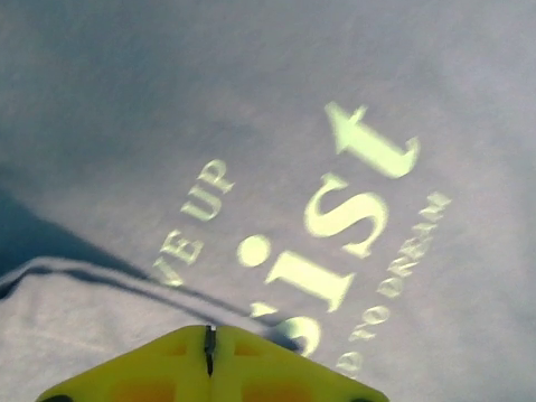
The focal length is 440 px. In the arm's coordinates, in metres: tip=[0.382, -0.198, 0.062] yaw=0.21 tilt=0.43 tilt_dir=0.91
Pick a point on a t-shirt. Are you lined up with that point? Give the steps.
T-shirt: at (127, 134)
Where the gripper would land: (161, 271)
Error right in the image ≈ -0.009 m
Error up in the image ≈ 0.043 m
Image right, in the arm's axes = (cos(yaw), sin(yaw)) = (cos(0.21), sin(0.21)) = (0.978, 0.208)
Image up, in the arm's axes = (-sin(yaw), cos(yaw)) = (-0.208, 0.978)
Move = error right · image right + error up · image up = -0.009 · (0.978, 0.208) + 0.043 · (-0.208, 0.978) = (-0.018, 0.040) m
Goal = tip + move = (0.382, -0.198) + (-0.018, 0.040) = (0.364, -0.158) m
Length of the move = √((-0.018)² + 0.040²) = 0.044 m
Lined up (within 0.02 m)? 0.044 ≥ 0.02, so no
